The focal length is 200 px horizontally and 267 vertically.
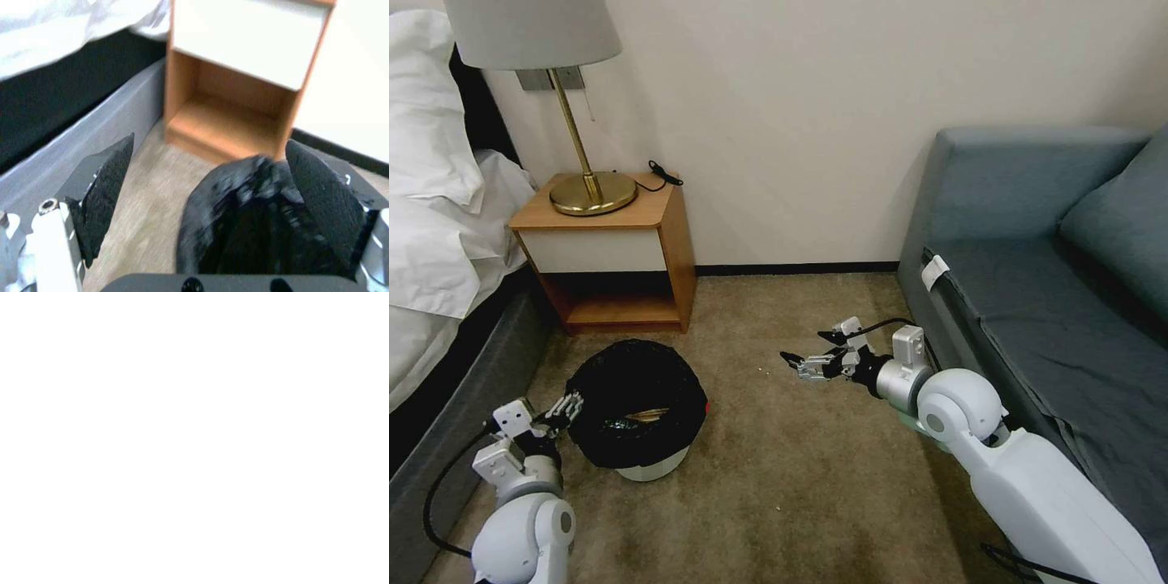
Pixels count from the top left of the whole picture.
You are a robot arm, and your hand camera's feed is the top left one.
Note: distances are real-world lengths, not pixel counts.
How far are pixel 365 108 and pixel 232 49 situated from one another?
23.86 inches

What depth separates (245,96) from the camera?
2.912 ft

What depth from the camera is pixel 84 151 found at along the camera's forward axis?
43.3 cm

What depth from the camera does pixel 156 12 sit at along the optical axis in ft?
1.71

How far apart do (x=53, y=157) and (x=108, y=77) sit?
21.0 centimetres

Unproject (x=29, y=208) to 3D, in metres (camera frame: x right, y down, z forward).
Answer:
(-0.286, 0.084, 0.342)

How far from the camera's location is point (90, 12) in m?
0.35

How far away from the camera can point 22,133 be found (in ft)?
1.11

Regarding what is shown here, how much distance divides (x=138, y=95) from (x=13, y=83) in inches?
13.22

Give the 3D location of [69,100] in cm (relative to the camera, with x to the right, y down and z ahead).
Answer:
(-26.2, -6.9, 41.5)

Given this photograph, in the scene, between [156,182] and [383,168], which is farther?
[383,168]

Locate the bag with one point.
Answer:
(243,227)

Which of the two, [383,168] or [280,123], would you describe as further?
[383,168]

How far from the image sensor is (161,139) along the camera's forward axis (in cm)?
76.4

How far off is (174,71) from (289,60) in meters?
0.34

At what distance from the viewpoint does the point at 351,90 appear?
2.425ft

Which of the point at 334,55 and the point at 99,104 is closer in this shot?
the point at 99,104

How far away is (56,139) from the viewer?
1.313 ft
